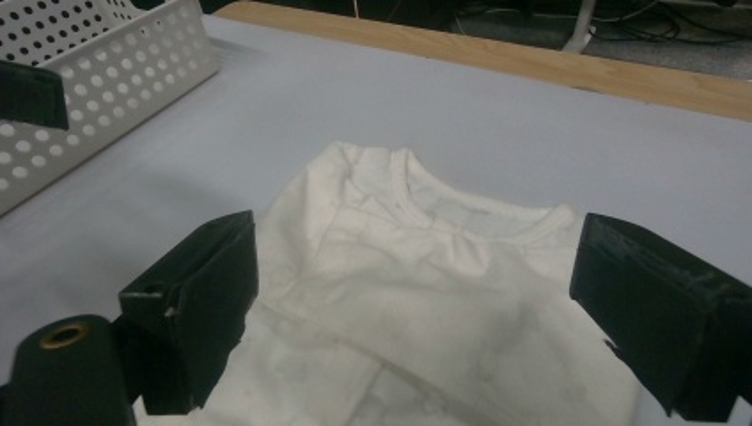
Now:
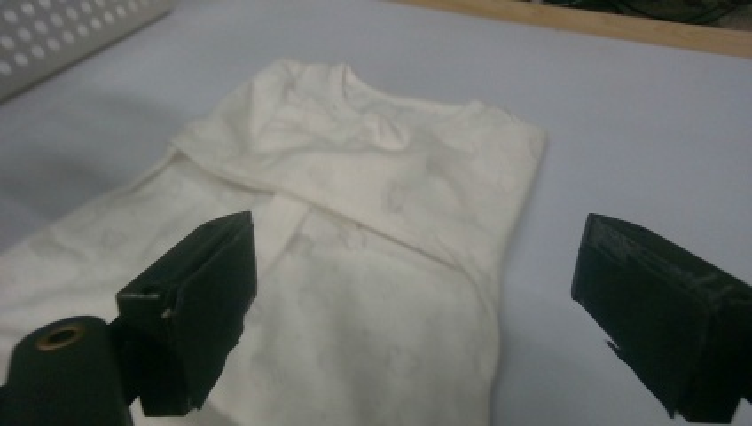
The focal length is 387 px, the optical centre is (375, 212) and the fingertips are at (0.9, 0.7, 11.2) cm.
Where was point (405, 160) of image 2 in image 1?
[486, 291]
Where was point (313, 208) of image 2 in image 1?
[386, 364]
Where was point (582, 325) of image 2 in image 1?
out of view
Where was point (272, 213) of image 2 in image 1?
[339, 366]
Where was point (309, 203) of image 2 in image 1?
[382, 359]
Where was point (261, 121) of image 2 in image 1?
[318, 224]
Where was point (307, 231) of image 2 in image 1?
[379, 393]
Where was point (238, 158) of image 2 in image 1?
[298, 289]
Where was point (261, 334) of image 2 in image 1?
out of view
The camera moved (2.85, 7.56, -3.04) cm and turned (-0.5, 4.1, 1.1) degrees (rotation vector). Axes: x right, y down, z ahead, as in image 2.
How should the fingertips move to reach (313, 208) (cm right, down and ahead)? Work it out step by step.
In image 1: (386, 364)
Lens distortion: small
With the camera's turn undone = (386, 364) rotated by (0.5, -4.1, -1.1) degrees = (361, 360)
Parallax in y = 360 - 208 = 152 px
Pixels from centre = 360 - 212 = 148 px
Depth = (focal length * move down - pixels from centre * move ahead) / parallax = (387 * 7.56 - 148 * (-3.04)) / 152 = (2925.72 - (-449.92)) / 152 = 3375.64 / 152 = 22.2 cm
Right of the camera = (x - centre x) * depth / focal length = (313 - 375) * 22.2 / 387 = -3.6 cm
Down from the camera = (y - centre y) * depth / focal length = (208 - 212) * 22.2 / 387 = -0.2 cm
From the fingertips = (right, down, depth) - fingertips = (-3.6, -0.2, 22.2) - (0.9, 0.7, 11.2) = (-4.5, -0.9, 11.0) cm
Between the fingers? no
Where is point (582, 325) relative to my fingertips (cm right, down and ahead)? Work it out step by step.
In image 1: out of view, so can't triangulate
Estimated depth ≈ 17.7 cm
Right of the camera = (x - centre x) * depth / focal length = (582 - 375) * 17.7 / 387 = 9.5 cm
Down from the camera = (y - centre y) * depth / focal length = (325 - 212) * 17.7 / 387 = 5.2 cm
From the fingertips = (right, down, depth) - fingertips = (9.5, 5.2, 17.7) - (0.9, 0.7, 11.2) = (8.6, 4.5, 6.5) cm
Between the fingers? no
